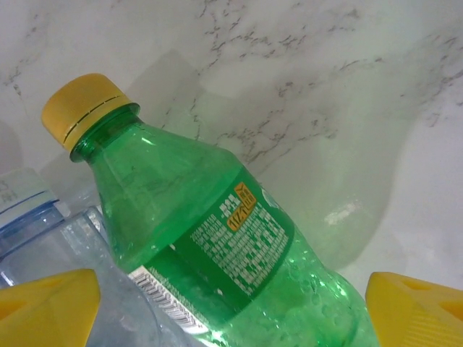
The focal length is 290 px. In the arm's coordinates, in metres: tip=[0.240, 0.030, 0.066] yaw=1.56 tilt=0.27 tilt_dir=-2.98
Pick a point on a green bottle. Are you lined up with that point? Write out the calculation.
Green bottle: at (216, 246)
Spot straight below the gripper: (233, 285)
Offset right in the image: about -0.005 m
Offset up in the image: about 0.015 m
Image right, in the arm's axes = (cos(yaw), sin(yaw)) = (cos(1.56), sin(1.56)) = (0.011, 1.000)
Image up, in the arm's axes = (-sin(yaw), cos(yaw)) = (-1.000, 0.011)
Move = offset right * image right + offset up * image up = -0.005 * (0.011, 1.000) + 0.015 * (-1.000, 0.011) = (-0.015, -0.005) m
Target = tip + move = (0.240, 0.030) + (-0.015, -0.005) = (0.225, 0.025) m
Distance to move = sqrt((-0.015)^2 + (-0.005)^2) = 0.016 m
Lined up (within 0.02 m)? 0.016 < 0.02, so yes
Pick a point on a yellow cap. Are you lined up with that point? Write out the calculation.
Yellow cap: at (83, 105)
Spot straight below the gripper: (233, 285)
Offset right in the image: about -0.050 m
Offset up in the image: about 0.057 m
Image right, in the arm's axes = (cos(yaw), sin(yaw)) = (cos(1.56), sin(1.56)) = (0.011, 1.000)
Image up, in the arm's axes = (-sin(yaw), cos(yaw)) = (-1.000, 0.011)
Move = offset right * image right + offset up * image up = -0.050 * (0.011, 1.000) + 0.057 * (-1.000, 0.011) = (-0.058, -0.049) m
Target = tip + move = (0.240, 0.030) + (-0.058, -0.049) = (0.182, -0.019) m
Distance to move = sqrt((-0.058)^2 + (-0.049)^2) = 0.076 m
Lined up (within 0.02 m)? 0.076 >= 0.02, so no
